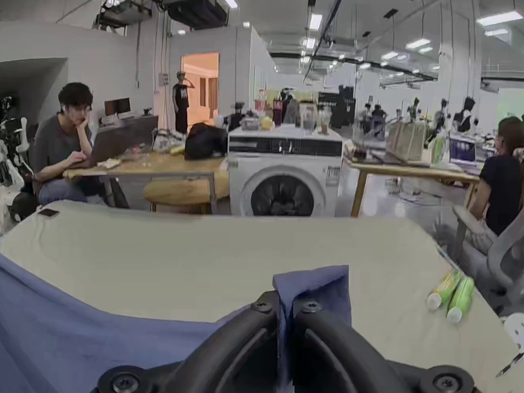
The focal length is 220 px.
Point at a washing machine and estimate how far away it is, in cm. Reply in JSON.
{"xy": [286, 168], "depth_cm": 112.7}
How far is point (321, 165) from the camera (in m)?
1.115
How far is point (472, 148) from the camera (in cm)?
126.6
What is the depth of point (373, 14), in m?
5.544
